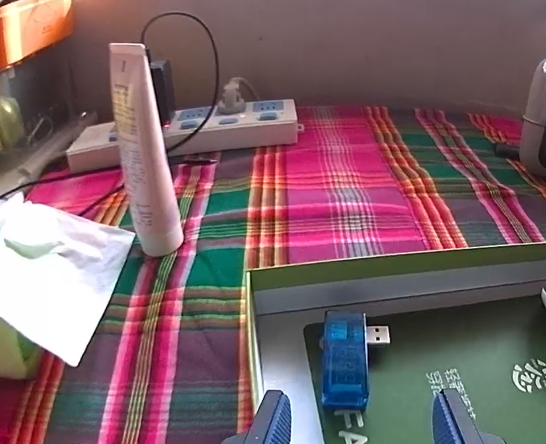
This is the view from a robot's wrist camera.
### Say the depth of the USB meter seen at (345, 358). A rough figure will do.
From the viewpoint of this photo, the USB meter seen at (345, 358) is 7 in away.

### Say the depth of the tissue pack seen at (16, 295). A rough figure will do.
From the viewpoint of this photo, the tissue pack seen at (16, 295) is 8 in away.

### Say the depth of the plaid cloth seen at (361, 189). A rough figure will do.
From the viewpoint of this photo, the plaid cloth seen at (361, 189) is 13 in away.

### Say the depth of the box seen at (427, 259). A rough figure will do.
From the viewpoint of this photo, the box seen at (427, 259) is 9 in away.

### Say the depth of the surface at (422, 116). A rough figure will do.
From the viewpoint of this photo, the surface at (422, 116) is 19 in away.

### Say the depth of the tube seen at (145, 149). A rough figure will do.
From the viewpoint of this photo, the tube seen at (145, 149) is 9 in away.

